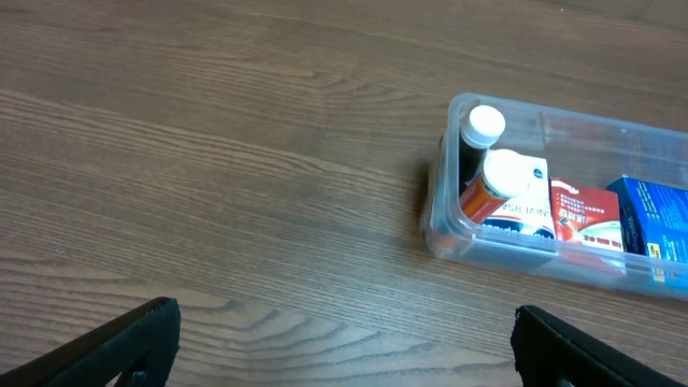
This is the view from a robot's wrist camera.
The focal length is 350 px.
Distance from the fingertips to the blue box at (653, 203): 16.0 inches.
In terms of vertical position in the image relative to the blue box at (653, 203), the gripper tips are further down.
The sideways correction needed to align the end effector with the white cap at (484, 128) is 4.3 inches to the right.
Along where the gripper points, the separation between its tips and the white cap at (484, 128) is 7.8 inches.
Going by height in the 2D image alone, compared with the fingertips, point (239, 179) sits higher.
